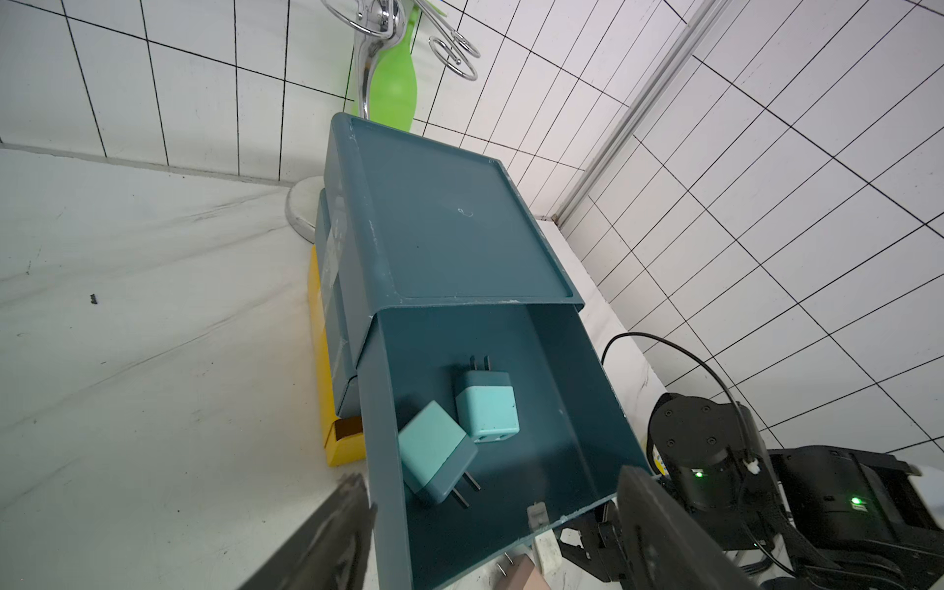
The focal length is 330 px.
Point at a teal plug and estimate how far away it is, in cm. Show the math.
Location: (486, 408)
Endpoints: (456, 403), (514, 394)
Size in pixels = √((514 - 456)² + (403 - 394)²) = 59 px
Physical size ≈ 4.4 cm
Distance from the camera = focal length · physical size / size in pixels = 330 · 4.4 / 59 = 24.6 cm
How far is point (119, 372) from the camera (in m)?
0.291
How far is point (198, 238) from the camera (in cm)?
39.9
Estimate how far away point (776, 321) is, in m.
0.593
